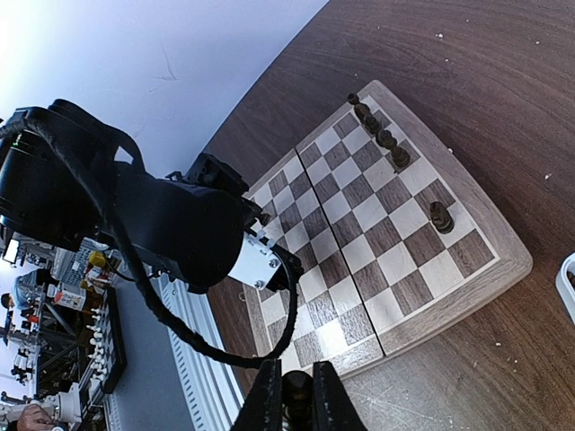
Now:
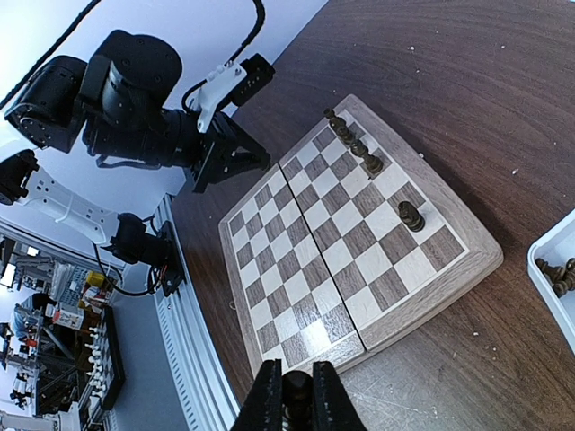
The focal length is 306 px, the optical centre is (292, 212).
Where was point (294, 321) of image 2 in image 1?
[308, 319]
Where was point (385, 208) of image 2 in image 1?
[412, 206]
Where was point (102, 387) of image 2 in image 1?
[103, 370]
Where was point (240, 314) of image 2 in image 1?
[250, 307]
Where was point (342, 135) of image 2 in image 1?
[369, 124]
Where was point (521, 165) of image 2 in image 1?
[554, 170]
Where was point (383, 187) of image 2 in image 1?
[409, 182]
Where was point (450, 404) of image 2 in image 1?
[466, 414]
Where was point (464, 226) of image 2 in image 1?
[495, 232]
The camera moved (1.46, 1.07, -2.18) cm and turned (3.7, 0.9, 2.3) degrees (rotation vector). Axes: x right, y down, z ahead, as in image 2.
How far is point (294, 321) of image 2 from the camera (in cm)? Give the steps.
Same point in image 1: (308, 319)
Lens distortion: small
With the camera's turn undone = (308, 319) rotated by (-3.7, -0.9, -2.3) degrees = (308, 341)
Parallax in y = 341 - 321 = 20 px
Pixels from centre = 341 - 212 = 129 px
Depth = (focal length * move down - pixels from centre * move ahead) / parallax = (306 * 1.07 - 129 * (-2.18)) / 20 = (327.42 - (-281.22)) / 20 = 608.64 / 20 = 30.4 cm
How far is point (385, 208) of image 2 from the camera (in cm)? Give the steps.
Same point in image 1: (412, 206)
Lens distortion: too large to triangulate
Depth by eye ~ 28.9 cm
